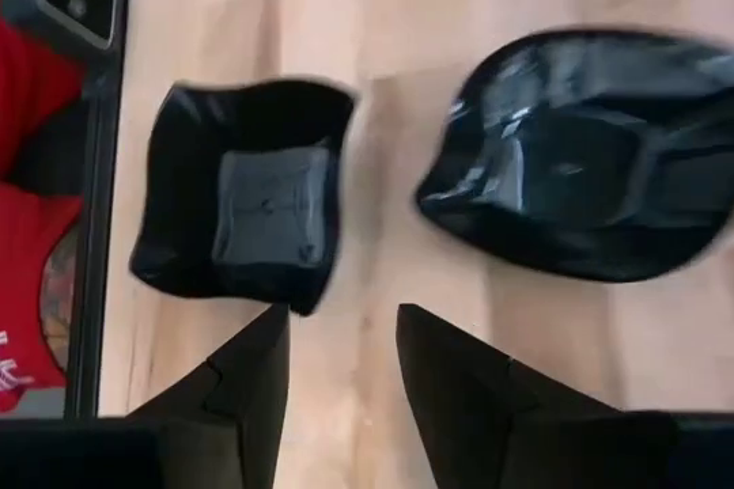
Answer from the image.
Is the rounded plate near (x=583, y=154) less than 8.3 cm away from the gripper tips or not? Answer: No
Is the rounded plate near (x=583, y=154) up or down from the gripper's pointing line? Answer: Up
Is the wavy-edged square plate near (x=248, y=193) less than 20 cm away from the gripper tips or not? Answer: Yes
